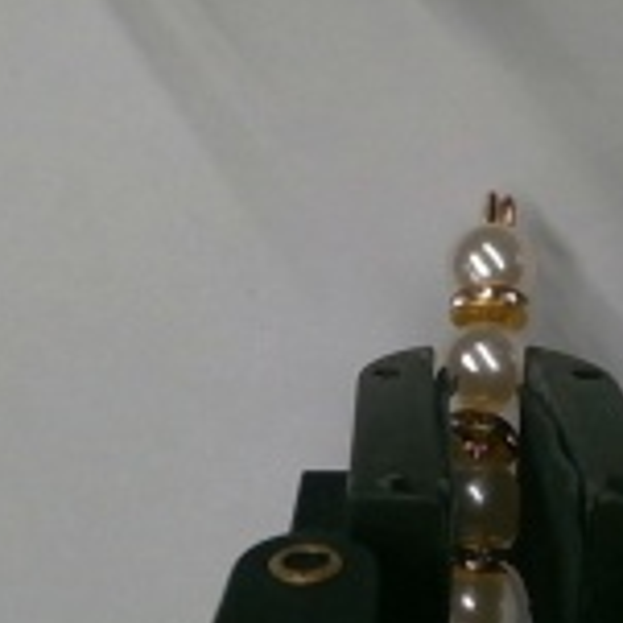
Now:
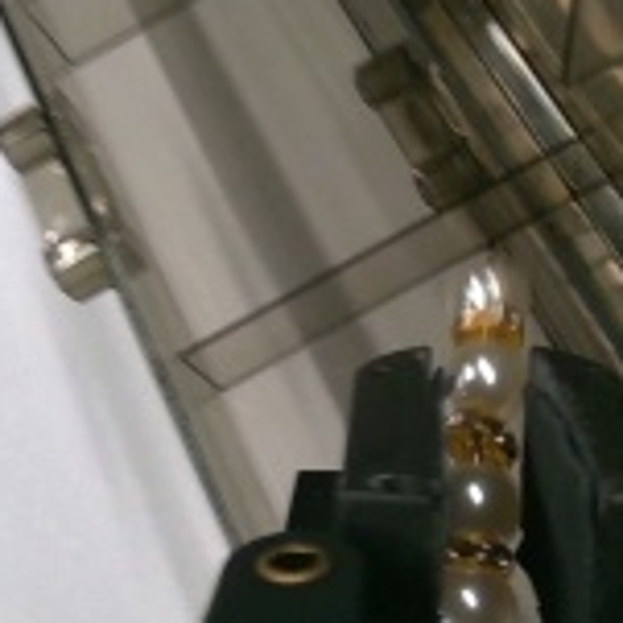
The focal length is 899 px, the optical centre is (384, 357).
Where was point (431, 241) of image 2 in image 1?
out of view
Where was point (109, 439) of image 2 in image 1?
out of view
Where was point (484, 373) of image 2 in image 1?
moved
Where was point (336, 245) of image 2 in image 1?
out of view
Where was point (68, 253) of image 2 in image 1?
out of view
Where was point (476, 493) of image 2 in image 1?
moved
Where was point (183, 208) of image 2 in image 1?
out of view
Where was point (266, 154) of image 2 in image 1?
out of view
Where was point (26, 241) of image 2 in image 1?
out of view
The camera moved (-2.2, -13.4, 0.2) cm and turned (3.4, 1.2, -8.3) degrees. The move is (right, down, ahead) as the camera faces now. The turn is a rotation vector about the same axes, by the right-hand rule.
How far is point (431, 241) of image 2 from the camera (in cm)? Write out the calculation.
Match in image 1: out of view, so can't triangulate
Depth ~ 18.2 cm
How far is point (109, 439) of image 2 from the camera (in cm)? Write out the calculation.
Match in image 1: out of view, so can't triangulate
Depth ~ 17.9 cm
